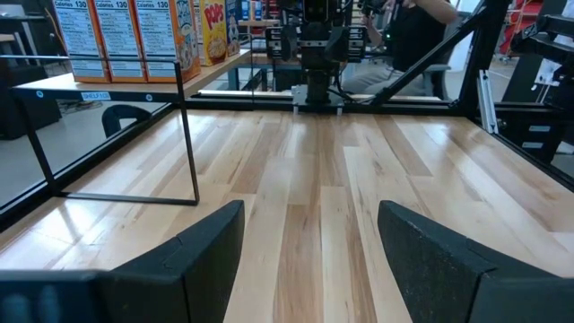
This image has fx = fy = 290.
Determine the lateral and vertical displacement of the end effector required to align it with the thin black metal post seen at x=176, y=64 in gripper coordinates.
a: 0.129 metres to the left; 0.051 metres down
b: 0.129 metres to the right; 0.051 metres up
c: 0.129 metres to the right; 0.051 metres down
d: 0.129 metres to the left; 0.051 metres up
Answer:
d
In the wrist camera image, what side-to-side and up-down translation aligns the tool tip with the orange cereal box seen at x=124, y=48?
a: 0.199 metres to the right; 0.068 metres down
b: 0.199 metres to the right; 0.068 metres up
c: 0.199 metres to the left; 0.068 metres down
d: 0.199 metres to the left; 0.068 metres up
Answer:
d
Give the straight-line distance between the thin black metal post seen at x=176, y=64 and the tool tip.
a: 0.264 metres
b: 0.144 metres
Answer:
a
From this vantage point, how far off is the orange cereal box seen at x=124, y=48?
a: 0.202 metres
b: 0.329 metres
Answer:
b
